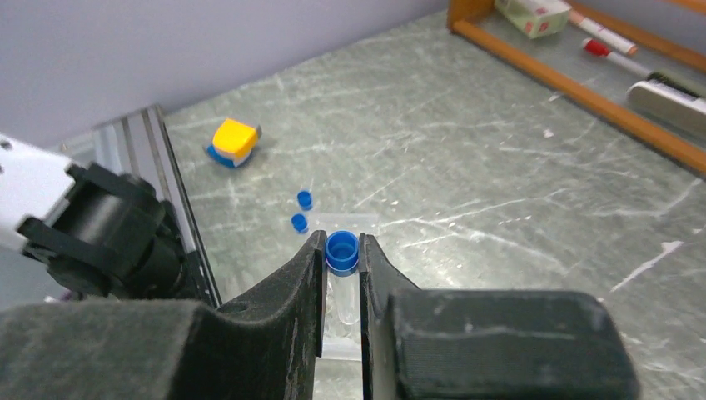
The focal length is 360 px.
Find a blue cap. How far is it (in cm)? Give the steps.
Location: (341, 242)
Edge pixels: (341, 231), (341, 276)
Size in the image = 276 − 231 = 45 px
Physical size ≈ 1.8 cm
Distance from the camera = focal length × physical size ÷ size in the image = 360 × 1.8 ÷ 45 = 14.4 cm
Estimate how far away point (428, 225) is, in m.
0.394
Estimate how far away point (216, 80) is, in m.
0.554
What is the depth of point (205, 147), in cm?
46.4
